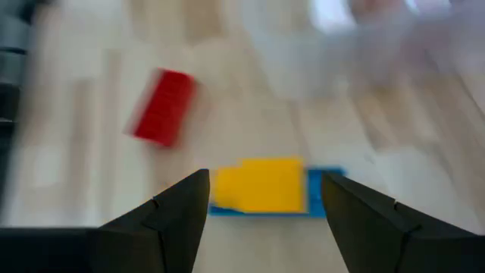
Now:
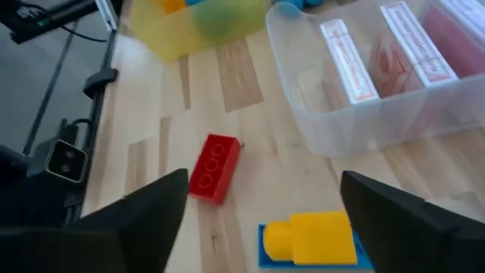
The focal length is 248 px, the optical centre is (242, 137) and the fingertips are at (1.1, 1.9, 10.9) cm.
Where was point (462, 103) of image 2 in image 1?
[447, 41]
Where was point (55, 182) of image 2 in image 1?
out of view
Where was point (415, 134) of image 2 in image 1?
[391, 79]
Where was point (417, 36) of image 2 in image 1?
out of view
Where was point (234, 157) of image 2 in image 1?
[188, 97]
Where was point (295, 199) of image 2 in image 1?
[252, 146]
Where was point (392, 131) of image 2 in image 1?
[365, 72]
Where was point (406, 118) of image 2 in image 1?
[383, 56]
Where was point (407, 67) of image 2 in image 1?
out of view
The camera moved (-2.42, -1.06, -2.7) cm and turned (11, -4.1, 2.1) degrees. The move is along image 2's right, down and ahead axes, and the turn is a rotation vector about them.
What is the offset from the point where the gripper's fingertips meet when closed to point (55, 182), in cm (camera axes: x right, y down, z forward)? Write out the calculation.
Match in image 1: out of view, so can't triangulate
Depth by eye ≈ 26.8 cm
Right of the camera ≈ -20.5 cm
Down from the camera ≈ 4.9 cm
Offset = (right, down, depth) − fingertips = (-20.5, 4.9, 26.8) − (1.1, 1.9, 10.9) = (-21.6, 3.0, 15.9) cm
Between the fingers? no
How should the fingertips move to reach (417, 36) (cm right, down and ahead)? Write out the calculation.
Match in image 1: out of view, so can't triangulate
Depth by eye ≈ 18.0 cm
Right of the camera ≈ 12.9 cm
Down from the camera ≈ -7.4 cm
Offset = (right, down, depth) − fingertips = (12.9, -7.4, 18.0) − (1.1, 1.9, 10.9) = (11.8, -9.3, 7.1) cm
Between the fingers? no
